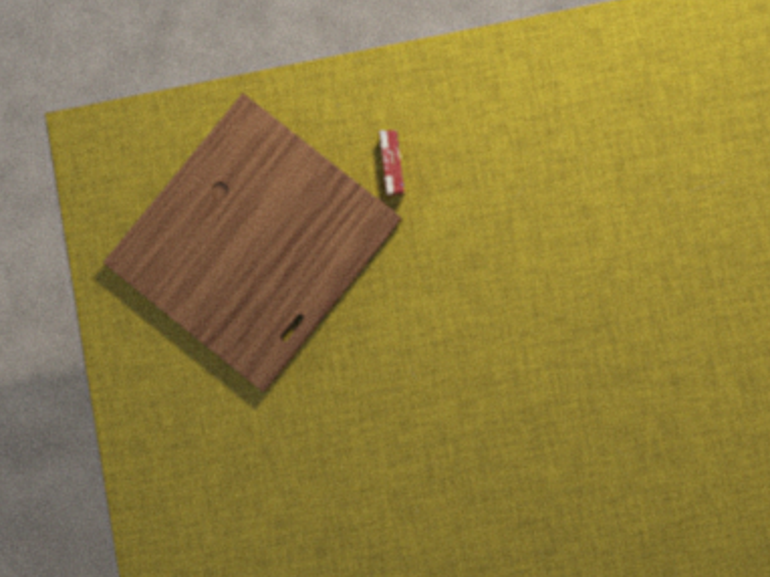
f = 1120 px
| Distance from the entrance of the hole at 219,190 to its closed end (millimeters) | 5 |
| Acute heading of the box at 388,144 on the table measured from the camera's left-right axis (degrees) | 83 |
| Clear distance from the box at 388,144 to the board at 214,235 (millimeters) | 9 |
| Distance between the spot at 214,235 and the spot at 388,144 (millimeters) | 180 |
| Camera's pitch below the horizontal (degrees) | 86 |
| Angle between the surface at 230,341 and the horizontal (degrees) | 0 |
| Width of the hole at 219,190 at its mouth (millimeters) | 16 |
